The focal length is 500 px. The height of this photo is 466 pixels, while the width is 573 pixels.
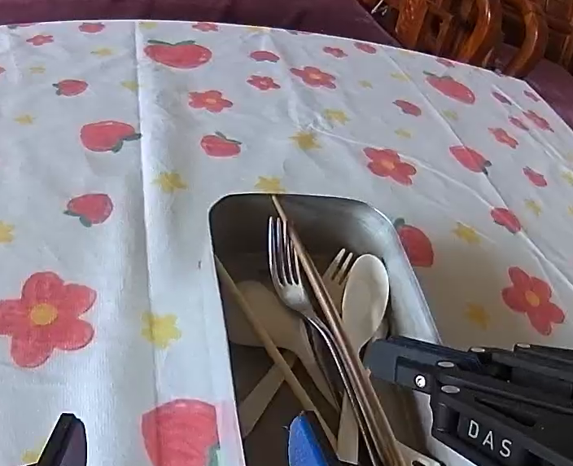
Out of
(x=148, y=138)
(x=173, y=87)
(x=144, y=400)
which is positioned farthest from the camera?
(x=173, y=87)

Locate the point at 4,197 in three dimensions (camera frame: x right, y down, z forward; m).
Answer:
(-0.211, -0.032, 0.337)

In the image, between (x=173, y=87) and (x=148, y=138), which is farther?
(x=173, y=87)

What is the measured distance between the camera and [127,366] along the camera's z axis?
266mm

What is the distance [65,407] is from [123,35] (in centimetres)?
49.2

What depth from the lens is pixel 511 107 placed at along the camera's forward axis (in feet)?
2.341

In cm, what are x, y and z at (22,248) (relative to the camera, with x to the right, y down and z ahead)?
(-17.9, 0.7, 30.8)

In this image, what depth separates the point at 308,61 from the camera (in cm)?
61.8

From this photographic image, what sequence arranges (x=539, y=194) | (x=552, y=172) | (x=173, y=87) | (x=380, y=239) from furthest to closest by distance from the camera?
1. (x=552, y=172)
2. (x=539, y=194)
3. (x=173, y=87)
4. (x=380, y=239)

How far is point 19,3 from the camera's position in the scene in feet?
2.959

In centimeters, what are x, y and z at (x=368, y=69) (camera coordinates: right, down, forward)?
(11.6, -22.0, 64.9)

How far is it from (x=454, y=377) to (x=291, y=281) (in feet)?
0.424

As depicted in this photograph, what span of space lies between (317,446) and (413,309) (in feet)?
0.660

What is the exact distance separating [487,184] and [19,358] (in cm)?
47.1

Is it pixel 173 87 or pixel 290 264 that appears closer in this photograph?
pixel 290 264

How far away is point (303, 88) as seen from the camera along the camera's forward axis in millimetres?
559

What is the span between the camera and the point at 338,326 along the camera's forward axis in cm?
28.3

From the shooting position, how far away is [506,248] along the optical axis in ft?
1.449

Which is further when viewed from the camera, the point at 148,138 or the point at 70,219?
the point at 148,138

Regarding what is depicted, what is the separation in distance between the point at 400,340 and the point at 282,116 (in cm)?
31.7

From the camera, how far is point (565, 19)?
144.5 cm

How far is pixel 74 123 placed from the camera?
1.381 feet

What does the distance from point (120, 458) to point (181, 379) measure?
0.193 feet
